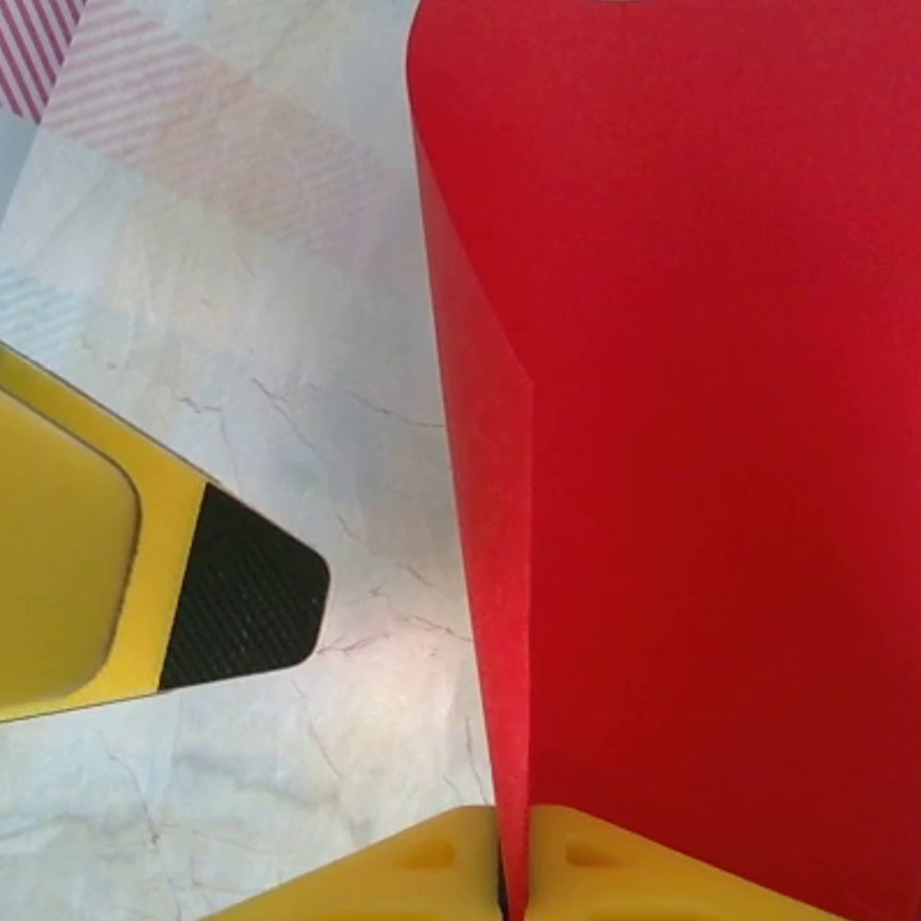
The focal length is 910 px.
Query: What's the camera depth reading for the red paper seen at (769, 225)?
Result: 11.2 centimetres
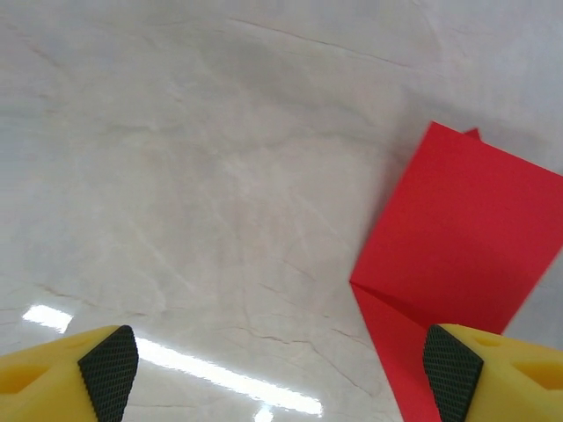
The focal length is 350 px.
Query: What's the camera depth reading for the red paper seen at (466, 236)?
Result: 18.7 centimetres
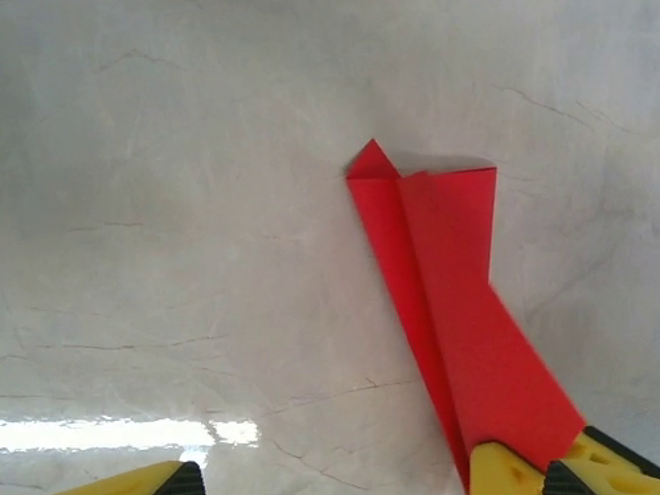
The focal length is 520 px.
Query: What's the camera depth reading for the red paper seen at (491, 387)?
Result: 18.6 centimetres
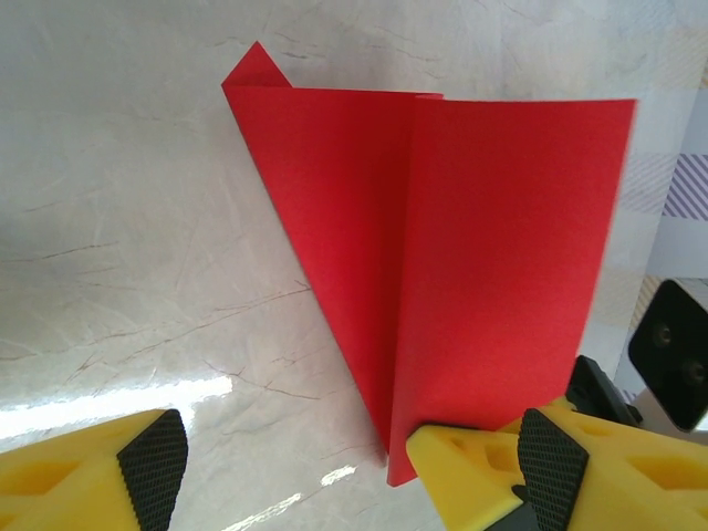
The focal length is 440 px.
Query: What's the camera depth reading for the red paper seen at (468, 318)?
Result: 13.6 centimetres
